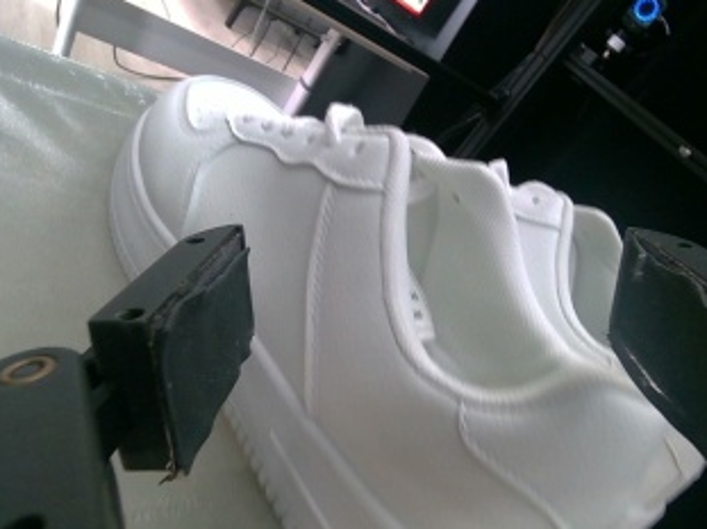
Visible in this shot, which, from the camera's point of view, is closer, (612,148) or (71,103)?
(71,103)

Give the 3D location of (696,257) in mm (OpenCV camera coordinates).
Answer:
(62, -1, 82)

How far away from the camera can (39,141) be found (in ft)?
0.765

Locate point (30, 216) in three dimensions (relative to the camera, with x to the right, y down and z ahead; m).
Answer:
(-0.123, -0.018, 0.202)

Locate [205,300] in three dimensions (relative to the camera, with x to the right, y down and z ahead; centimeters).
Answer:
(-2.4, 0.6, 8.4)

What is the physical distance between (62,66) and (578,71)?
125.1 cm

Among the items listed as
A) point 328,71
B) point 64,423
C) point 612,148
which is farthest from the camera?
point 328,71

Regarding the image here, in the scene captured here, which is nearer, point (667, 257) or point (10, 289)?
point (667, 257)

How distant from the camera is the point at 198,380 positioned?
84 mm

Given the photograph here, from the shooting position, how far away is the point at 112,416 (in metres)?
0.072

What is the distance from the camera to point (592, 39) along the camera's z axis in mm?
1184

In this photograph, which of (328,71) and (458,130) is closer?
(458,130)

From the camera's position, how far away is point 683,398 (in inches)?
3.16

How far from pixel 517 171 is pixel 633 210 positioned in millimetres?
352

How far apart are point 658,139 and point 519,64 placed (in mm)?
428

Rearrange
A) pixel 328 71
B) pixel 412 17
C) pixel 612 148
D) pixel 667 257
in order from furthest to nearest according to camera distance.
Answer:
pixel 328 71, pixel 412 17, pixel 612 148, pixel 667 257

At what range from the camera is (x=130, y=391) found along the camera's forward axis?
7.4 cm

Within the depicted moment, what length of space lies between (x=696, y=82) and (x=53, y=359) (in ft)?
4.442

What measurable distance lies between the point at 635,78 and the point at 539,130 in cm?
27.5

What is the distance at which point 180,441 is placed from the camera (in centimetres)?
7.8

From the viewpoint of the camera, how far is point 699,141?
1038 mm

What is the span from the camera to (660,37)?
1.116m

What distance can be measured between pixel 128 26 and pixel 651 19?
1486 millimetres
